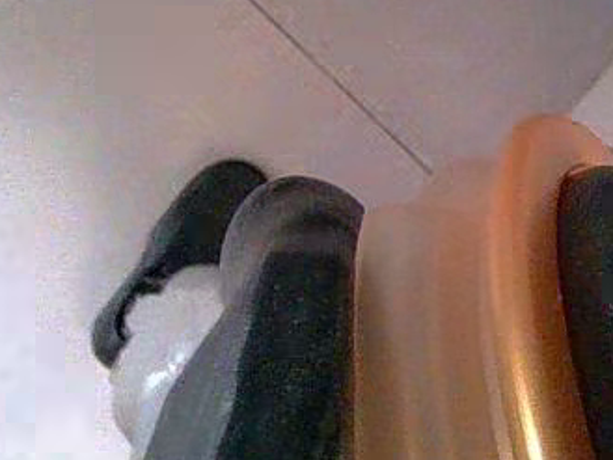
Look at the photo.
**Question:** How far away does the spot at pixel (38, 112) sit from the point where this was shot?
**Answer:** approx. 59.1 centimeters

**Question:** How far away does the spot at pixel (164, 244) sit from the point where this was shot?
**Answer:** approx. 54.0 centimeters

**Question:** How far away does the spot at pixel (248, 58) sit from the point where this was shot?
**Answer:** approx. 59.9 centimeters

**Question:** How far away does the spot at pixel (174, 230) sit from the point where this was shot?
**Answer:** approx. 54.9 centimeters

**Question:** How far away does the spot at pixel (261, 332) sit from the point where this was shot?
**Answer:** approx. 6.8 centimeters

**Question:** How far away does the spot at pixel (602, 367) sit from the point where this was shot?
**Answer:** approx. 6.4 centimeters

